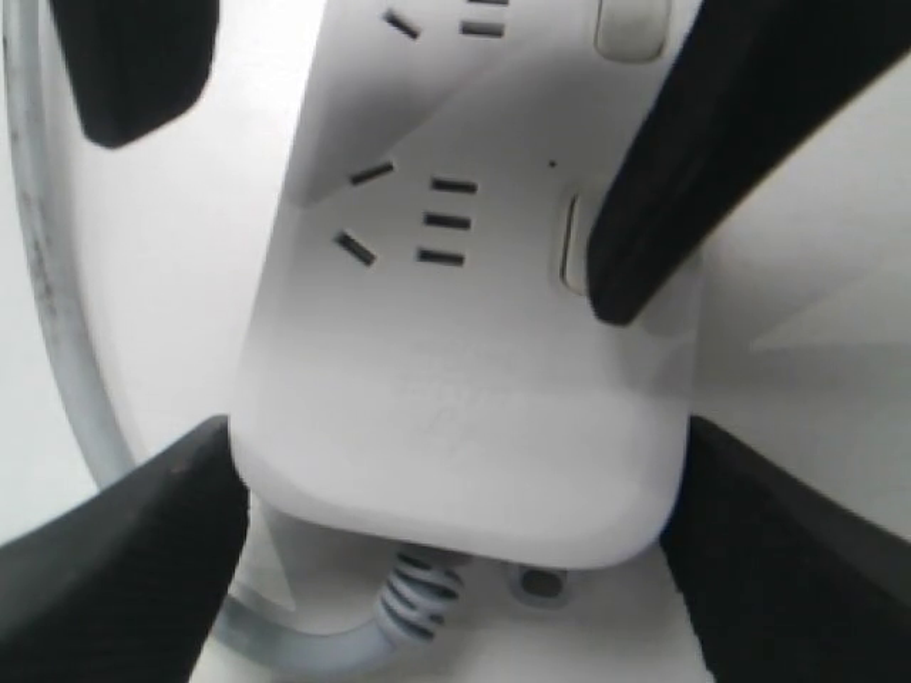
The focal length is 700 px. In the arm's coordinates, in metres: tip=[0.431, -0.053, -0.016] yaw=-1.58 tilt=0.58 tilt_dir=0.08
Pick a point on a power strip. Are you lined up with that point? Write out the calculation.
Power strip: pixel (437, 394)
Spot straight below the gripper: (462, 496)
Error right in the picture ≈ -0.002 m
Error up in the picture ≈ 0.016 m
Picture right, in the arm's axes = (cos(yaw), sin(yaw)) = (cos(-1.58), sin(-1.58)) = (-0.009, -1.000)
Picture up, in the arm's axes = (-sin(yaw), cos(yaw)) = (1.000, -0.009)
Move = error right * picture right + error up * picture up = -0.002 * (-0.009, -1.000) + 0.016 * (1.000, -0.009) = (0.016, 0.002) m
Target = tip + move = (0.431, -0.053) + (0.016, 0.002) = (0.447, -0.051) m
Length of the move = sqrt(0.016^2 + 0.002^2) = 0.016 m
Lined up (within 0.02 m)? 0.016 < 0.02, so yes
